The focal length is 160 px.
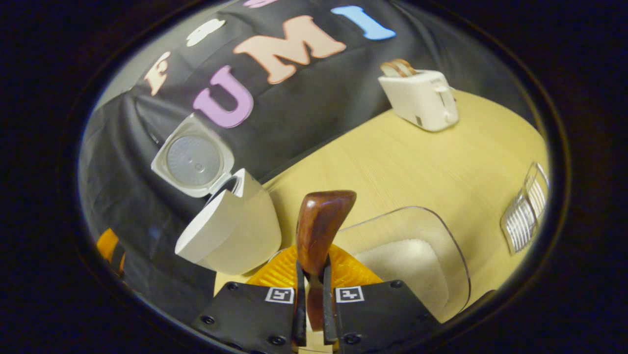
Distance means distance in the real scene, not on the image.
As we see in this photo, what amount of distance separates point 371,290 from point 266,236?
25.6cm

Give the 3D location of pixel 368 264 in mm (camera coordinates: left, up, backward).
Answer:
(-82, -144, -198)

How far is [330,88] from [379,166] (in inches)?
16.66

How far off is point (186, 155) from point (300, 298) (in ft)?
1.681

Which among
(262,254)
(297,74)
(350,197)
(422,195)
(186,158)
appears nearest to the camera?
(350,197)

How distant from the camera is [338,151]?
0.513m

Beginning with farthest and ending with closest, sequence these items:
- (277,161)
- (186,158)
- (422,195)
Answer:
(277,161) → (186,158) → (422,195)

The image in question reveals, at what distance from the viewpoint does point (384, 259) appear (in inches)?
7.54

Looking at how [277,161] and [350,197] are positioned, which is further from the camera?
[277,161]

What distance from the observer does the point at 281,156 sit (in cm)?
73.0

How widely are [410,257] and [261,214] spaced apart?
0.930 ft

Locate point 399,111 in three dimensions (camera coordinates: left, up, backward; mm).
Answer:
(-270, 251, -404)

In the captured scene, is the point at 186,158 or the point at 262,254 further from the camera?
the point at 186,158

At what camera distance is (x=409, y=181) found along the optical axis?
271 millimetres

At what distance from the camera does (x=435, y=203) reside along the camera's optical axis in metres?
0.205

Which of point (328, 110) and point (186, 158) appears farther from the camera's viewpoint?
point (328, 110)

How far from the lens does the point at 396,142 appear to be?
1.237 ft

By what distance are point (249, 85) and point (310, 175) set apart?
0.486m

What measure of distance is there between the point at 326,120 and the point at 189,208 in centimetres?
90.5

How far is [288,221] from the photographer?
387mm

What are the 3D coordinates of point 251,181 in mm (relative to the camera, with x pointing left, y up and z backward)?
(160, -2, -376)

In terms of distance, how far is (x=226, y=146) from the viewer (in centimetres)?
40.2

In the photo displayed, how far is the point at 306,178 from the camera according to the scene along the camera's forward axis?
499 millimetres
